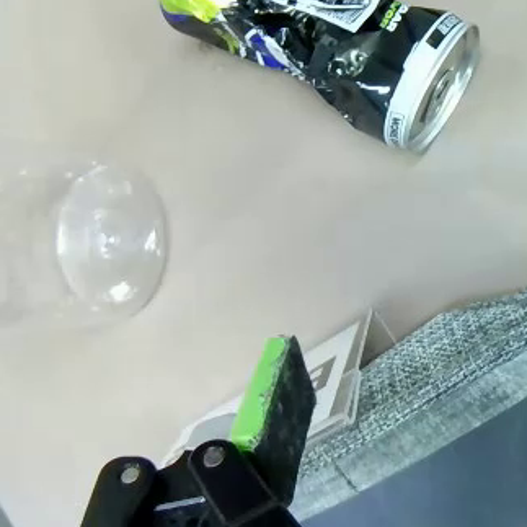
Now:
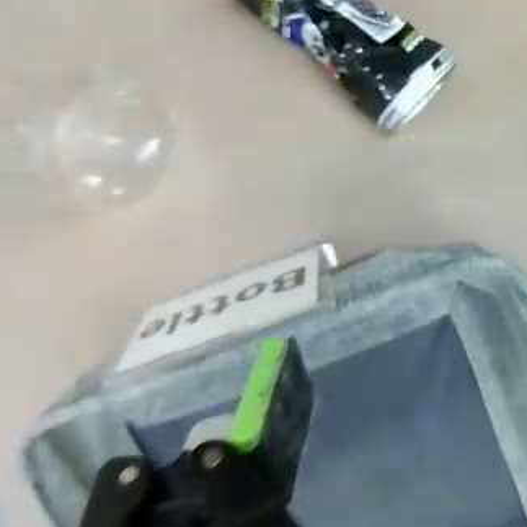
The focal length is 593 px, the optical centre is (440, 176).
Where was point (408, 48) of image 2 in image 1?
[391, 27]
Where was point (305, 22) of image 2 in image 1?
[262, 36]
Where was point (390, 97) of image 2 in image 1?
[386, 101]
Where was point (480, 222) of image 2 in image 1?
out of view
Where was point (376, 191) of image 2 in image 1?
[421, 233]
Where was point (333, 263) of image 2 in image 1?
[384, 339]
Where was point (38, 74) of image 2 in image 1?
[26, 182]
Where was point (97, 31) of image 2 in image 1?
[71, 119]
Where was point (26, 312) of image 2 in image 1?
[69, 444]
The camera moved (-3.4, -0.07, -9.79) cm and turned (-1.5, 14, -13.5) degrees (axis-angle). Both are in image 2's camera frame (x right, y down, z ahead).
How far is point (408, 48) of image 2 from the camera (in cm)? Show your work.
Match in image 1: (391, 27)
Lens distortion: small
Corrected for the turn = (391, 27) rotated by (1.5, -14, 13.5) degrees = (281, -22)
Shift in x = 281 − 408 = -127 px
Pixels from centre = 281 − 440 = -159 px
Depth = (focal length × move right − pixels from centre × move ahead) ÷ shift = (593 × (-3.4) − (-159) × (-9.79)) ÷ (-127) = (-2016.2 − 1556.61) ÷ (-127) = -3572.81 ÷ (-127) = 28.1 cm
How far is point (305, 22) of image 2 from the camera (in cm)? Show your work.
Match in image 1: (262, 36)
Lens distortion: too large to triangulate
Depth ≈ 29.6 cm
